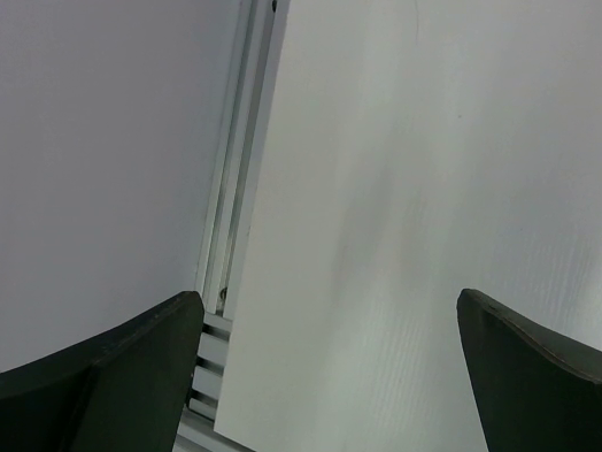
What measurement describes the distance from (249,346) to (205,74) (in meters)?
0.223

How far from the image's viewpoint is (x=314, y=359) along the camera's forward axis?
31.4cm

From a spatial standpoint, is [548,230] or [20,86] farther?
[20,86]

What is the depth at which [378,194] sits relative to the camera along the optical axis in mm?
294

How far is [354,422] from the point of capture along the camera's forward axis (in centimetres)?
29.8

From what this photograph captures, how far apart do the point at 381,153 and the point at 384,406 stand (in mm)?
166

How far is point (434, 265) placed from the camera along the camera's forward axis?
0.903 feet

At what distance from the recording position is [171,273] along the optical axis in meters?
0.398

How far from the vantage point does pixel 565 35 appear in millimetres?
244

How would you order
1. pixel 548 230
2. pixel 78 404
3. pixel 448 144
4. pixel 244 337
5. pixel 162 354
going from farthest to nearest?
pixel 244 337 → pixel 448 144 → pixel 548 230 → pixel 162 354 → pixel 78 404

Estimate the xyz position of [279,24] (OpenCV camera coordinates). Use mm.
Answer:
(-15, -149, 340)

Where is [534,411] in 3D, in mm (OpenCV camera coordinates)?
(49, 38, 89)

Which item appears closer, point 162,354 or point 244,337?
point 162,354

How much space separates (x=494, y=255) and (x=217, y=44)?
0.908 feet

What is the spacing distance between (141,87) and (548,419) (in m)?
0.335

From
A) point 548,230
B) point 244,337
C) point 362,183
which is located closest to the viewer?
point 548,230

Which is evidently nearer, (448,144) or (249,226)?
(448,144)

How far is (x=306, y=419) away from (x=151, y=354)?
0.236m

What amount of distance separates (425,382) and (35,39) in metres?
0.329

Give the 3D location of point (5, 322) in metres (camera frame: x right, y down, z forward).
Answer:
(-0.195, 0.064, 0.302)

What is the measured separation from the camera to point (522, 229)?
25.2 centimetres

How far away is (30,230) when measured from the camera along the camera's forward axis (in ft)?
1.000

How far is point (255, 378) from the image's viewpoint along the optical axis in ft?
1.104
